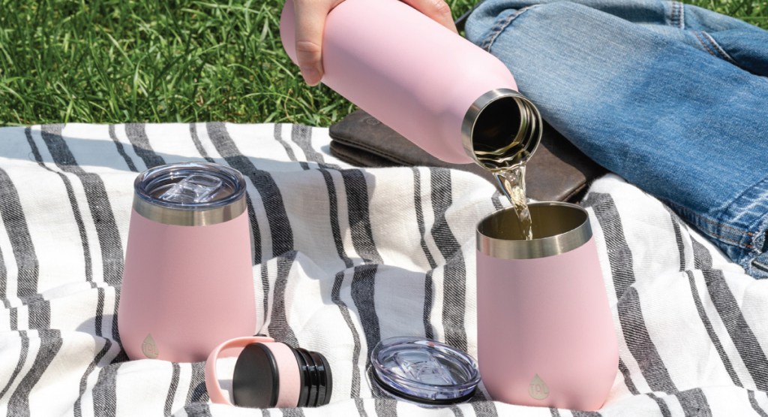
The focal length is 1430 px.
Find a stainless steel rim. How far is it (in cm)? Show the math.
Position in the image: (547, 232)
Opposite edges: (478, 240), (589, 225)
Apparent size = √((589 − 478)² + (240 − 225)²) = 112 px
Real size ≈ 7.0 cm
Depth = focal length × real size / apparent size = 1430 × 7.0 / 112 = 89.4 cm
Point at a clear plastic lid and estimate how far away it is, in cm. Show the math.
Position in the image: (190, 193)
Opposite edges: (135, 193), (245, 191)
Apparent size = √((245 − 135)² + (193 − 191)²) = 110 px
Real size ≈ 6.9 cm
Depth = focal length × real size / apparent size = 1430 × 6.9 / 110 = 89.7 cm
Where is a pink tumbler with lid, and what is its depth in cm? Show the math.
Position in the image: (543, 310)
Opposite edges: (529, 205), (558, 407)
Apparent size = √((558 − 529)² + (407 − 205)²) = 204 px
Real size ≈ 12.1 cm
Depth = focal length × real size / apparent size = 1430 × 12.1 / 204 = 84.8 cm
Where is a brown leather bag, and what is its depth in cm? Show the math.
Position in the image: (396, 149)
Opposite edges: (331, 137), (601, 174)
Apparent size = √((601 − 331)² + (174 − 137)²) = 273 px
Real size ≈ 22.8 cm
Depth = focal length × real size / apparent size = 1430 × 22.8 / 273 = 119.4 cm
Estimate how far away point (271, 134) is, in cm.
127.2
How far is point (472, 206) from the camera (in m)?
1.08
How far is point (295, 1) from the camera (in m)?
1.03
